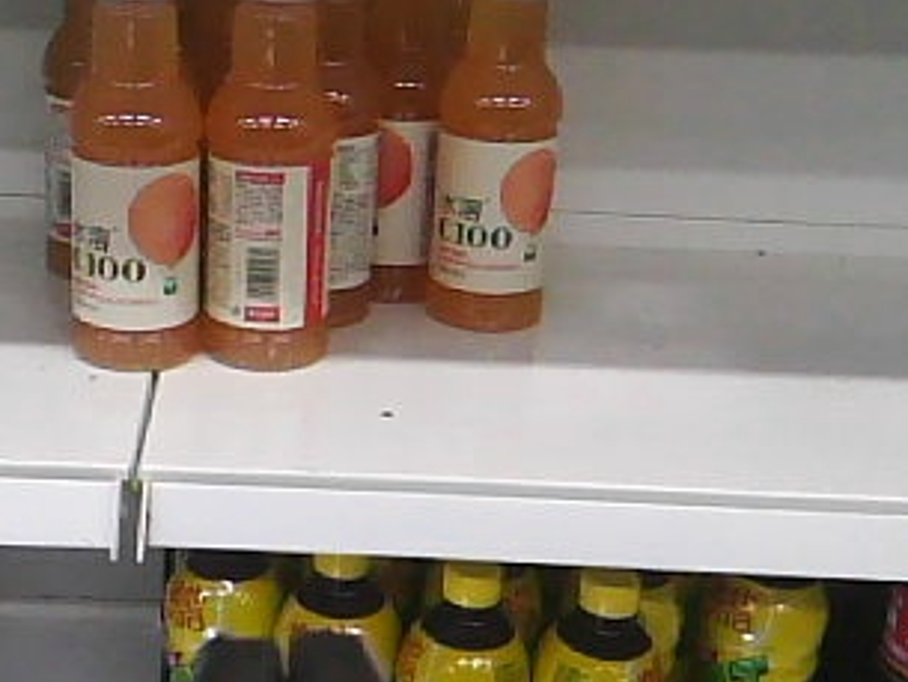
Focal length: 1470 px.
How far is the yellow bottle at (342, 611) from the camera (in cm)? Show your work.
Physical size ≈ 5.9 cm
Endpoints: (289, 598), (399, 625)
Apparent size = sqrt((399 - 289)^2 + (625 - 598)^2) = 113 px
Depth = focal length * physical size / apparent size = 1470 * 5.9 / 113 = 76.8 cm
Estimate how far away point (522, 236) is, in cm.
77.5
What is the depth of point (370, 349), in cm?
76.4
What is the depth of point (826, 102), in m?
0.90
